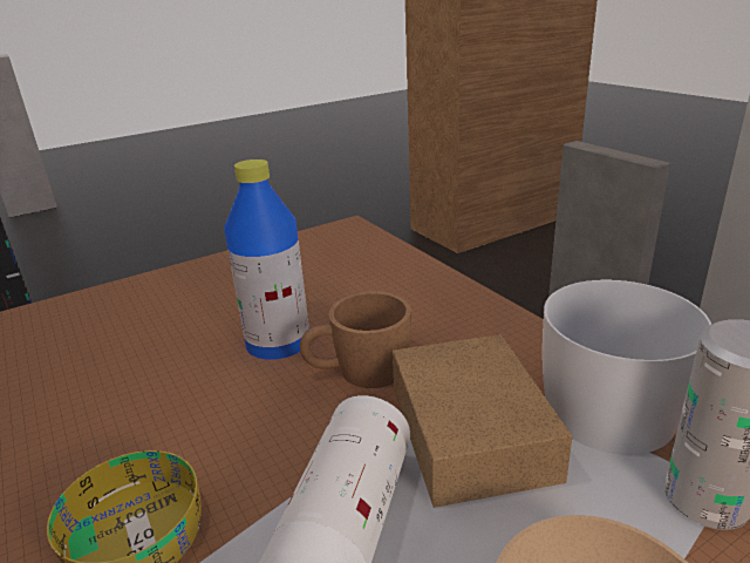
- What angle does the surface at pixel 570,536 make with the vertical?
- 28°
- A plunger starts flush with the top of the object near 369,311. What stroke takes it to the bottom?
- 0.060m
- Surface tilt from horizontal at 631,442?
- 81°
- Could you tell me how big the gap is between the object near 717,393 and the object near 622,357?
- 0.017m
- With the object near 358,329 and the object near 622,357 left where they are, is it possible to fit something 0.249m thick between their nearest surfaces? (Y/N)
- N
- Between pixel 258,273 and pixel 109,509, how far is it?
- 0.225m
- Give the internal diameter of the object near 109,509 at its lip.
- 0.093m
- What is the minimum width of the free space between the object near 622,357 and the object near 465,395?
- 0.013m
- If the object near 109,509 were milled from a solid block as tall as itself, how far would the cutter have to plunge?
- 0.028m
